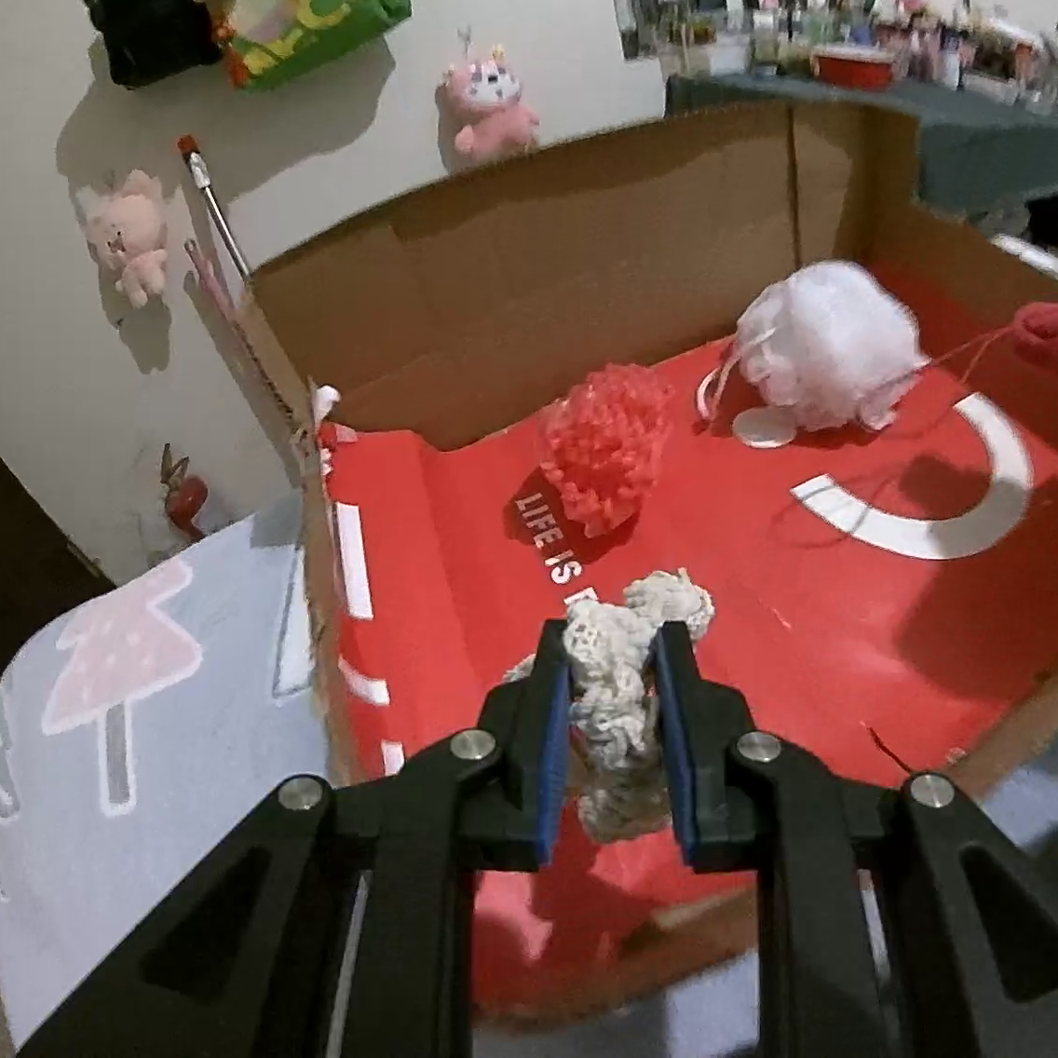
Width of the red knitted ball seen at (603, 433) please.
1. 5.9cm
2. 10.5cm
1
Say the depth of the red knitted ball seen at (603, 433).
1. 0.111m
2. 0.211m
2
